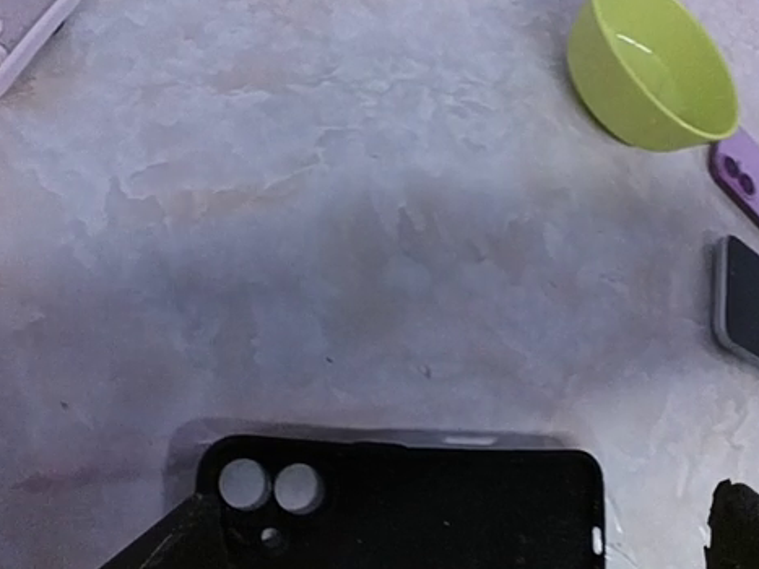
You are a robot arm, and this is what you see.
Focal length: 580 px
Input: in gripper frame, up/down to the black phone case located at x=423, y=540?
Output: Nudge it 8.2cm down.
Input: lateral delta fingertips to the purple phone
Output: That's 19.3cm to the right.
Input: What is the depth gap between the gripper fingertips and the black phone case, along the approach direction only?
Output: Close to 5.4cm.
